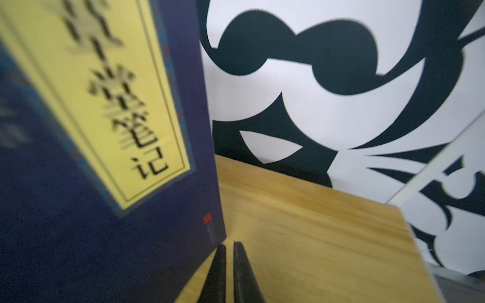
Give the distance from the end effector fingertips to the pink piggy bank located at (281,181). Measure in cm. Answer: I don't see any pink piggy bank in this image.
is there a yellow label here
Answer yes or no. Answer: yes
